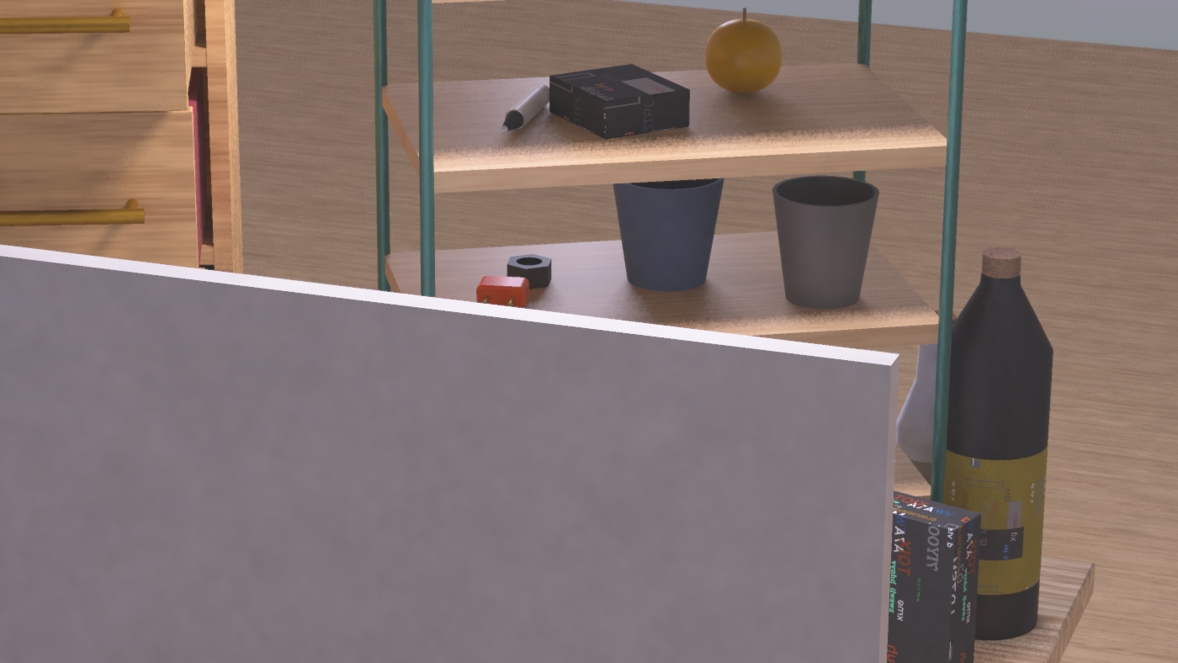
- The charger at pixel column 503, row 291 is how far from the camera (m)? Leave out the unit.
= 2.38
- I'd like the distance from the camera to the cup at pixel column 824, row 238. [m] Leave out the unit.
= 2.37
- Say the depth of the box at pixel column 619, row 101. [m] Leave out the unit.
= 2.32
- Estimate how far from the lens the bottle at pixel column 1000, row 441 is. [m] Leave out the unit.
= 2.47
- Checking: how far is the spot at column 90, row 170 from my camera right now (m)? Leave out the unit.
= 2.27
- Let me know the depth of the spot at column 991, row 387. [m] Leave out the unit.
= 2.45
